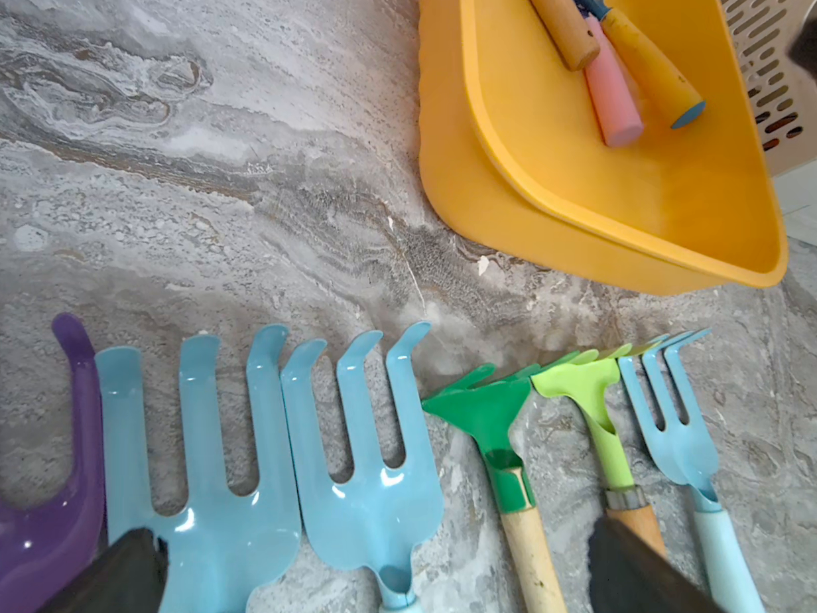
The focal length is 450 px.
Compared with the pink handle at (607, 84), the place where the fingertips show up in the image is lower.
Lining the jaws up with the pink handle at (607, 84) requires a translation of 175 mm right and 65 mm up.
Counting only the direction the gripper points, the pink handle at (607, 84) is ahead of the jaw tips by 298 mm.
